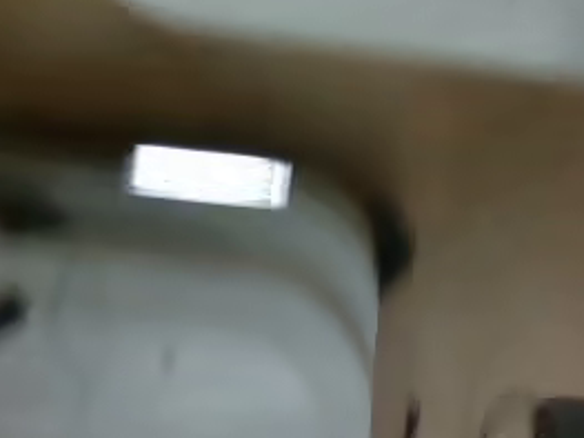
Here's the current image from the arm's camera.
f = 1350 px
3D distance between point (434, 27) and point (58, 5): 4.5 in.
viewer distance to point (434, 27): 15.5 in.
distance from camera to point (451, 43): 15.5 in.
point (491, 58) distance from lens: 15.6 in.
